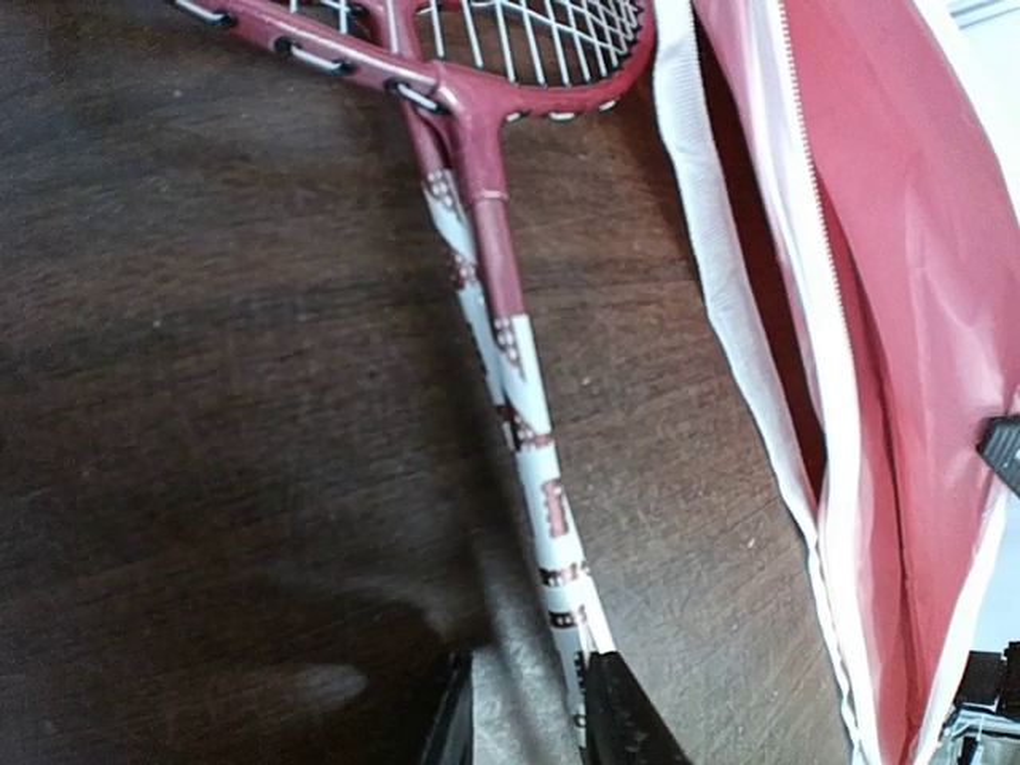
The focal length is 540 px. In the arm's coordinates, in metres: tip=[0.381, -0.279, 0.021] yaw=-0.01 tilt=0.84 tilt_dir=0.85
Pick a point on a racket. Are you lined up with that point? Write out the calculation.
Racket: pixel (526, 70)
Going straight down, the gripper lands at: (492, 660)
Error right in the picture ≈ 0.002 m
Error up in the picture ≈ 0.143 m
Picture right, in the arm's axes = (cos(yaw), sin(yaw)) = (cos(-0.01), sin(-0.01)) = (1.000, -0.010)
Picture up, in the arm's axes = (-sin(yaw), cos(yaw)) = (0.010, 1.000)
Move = error right × picture right + error up × picture up = 0.002 × (1.000, -0.010) + 0.143 × (0.010, 1.000) = (0.003, 0.143) m
Target = tip + move = (0.381, -0.279) + (0.003, 0.143) = (0.384, -0.136) m
Length of the move = √(0.003² + 0.143²) = 0.143 m
Lined up (within 0.02 m)? 0.143 ≥ 0.02, so no
